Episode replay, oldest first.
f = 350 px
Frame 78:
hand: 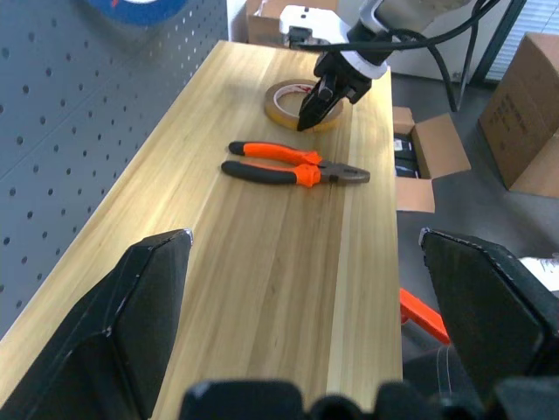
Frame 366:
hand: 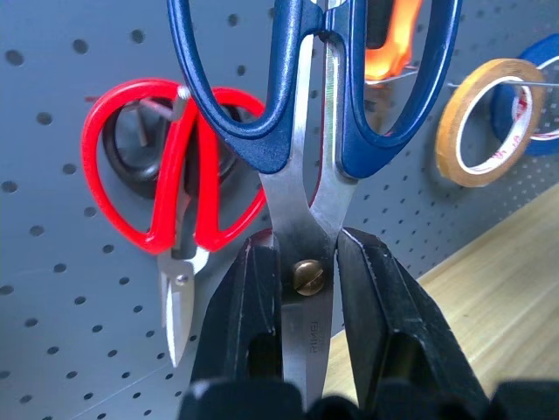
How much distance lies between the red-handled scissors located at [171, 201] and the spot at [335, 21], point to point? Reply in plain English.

Roughly 10.9 cm.

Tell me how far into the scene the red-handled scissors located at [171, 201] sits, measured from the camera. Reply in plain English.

Estimated at 16.0 cm.

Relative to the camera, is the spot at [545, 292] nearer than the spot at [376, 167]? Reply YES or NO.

NO

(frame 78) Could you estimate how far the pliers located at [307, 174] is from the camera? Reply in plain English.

36.2 cm or so.

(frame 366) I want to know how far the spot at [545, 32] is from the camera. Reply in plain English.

32.8 cm or so.

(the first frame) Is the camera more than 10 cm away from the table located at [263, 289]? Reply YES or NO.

YES

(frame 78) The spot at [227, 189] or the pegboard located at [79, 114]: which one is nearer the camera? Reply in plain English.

The nearer one is the pegboard located at [79, 114].

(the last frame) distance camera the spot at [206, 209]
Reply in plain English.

Roughly 16.8 cm from the viewpoint.

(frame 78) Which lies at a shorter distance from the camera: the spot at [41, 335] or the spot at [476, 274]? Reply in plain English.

The spot at [476, 274] is nearer.

